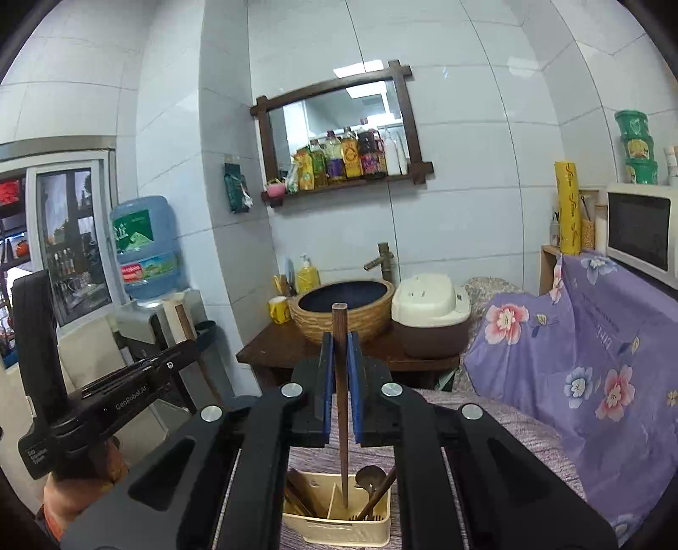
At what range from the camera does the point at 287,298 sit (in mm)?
1179

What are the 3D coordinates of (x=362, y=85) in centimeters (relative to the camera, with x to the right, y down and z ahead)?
(10.7, -85.5, 95.5)

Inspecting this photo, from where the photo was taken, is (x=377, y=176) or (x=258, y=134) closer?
(x=377, y=176)

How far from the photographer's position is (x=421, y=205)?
104.9cm

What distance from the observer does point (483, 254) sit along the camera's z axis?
1029 millimetres

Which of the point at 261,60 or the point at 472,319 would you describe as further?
the point at 261,60

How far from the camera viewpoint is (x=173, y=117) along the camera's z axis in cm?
79.2

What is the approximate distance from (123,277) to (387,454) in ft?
3.424

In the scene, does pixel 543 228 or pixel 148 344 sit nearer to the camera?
pixel 148 344

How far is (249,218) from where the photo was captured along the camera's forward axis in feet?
3.614

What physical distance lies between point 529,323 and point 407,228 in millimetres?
653

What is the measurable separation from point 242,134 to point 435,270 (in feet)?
3.592

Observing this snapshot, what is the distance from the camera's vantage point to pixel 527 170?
864 millimetres

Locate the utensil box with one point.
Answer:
[339,529]

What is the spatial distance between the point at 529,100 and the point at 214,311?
170.1 cm

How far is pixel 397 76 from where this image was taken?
34.18 inches

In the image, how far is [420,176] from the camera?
0.975 m

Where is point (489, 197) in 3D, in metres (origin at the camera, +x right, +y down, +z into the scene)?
(0.646, -0.326, 0.954)
